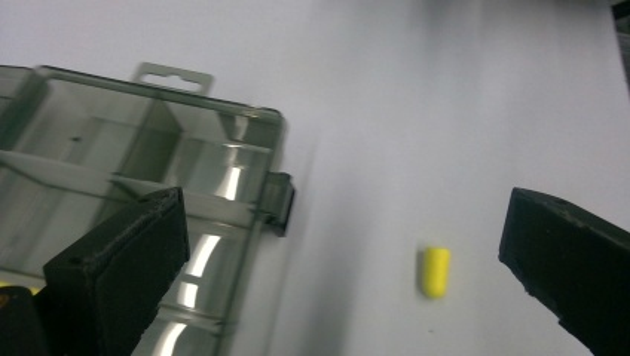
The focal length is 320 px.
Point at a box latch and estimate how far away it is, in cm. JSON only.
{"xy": [277, 202], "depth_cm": 15.2}
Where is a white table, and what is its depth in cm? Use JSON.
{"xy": [446, 89], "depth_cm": 22.2}
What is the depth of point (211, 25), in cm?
23.5
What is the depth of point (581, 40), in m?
0.246
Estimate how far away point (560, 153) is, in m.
0.207
